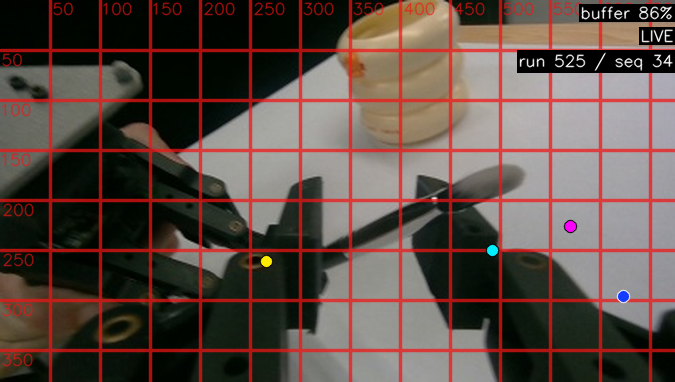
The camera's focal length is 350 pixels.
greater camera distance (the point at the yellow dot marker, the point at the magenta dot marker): the point at the magenta dot marker
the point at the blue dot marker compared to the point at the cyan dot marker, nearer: the point at the cyan dot marker
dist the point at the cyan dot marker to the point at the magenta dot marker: 16.1 cm
